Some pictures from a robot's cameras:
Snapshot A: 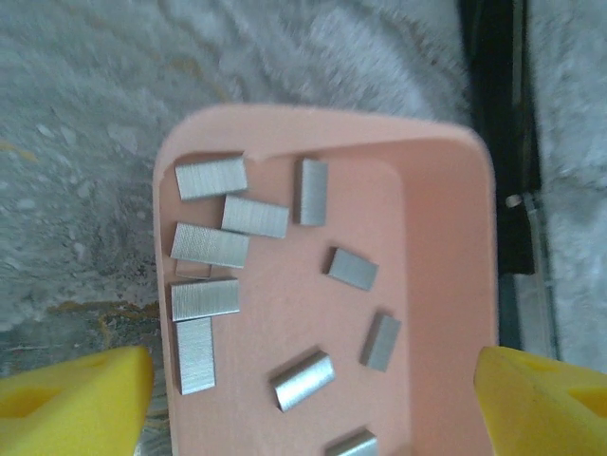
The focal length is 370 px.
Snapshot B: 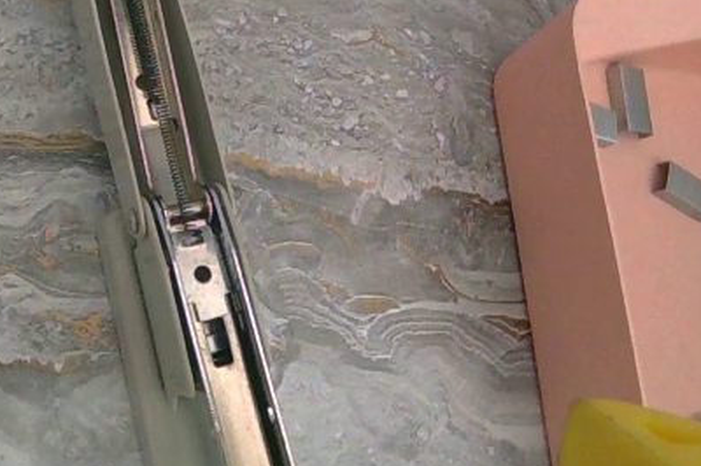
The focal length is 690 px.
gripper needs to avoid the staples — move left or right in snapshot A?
right
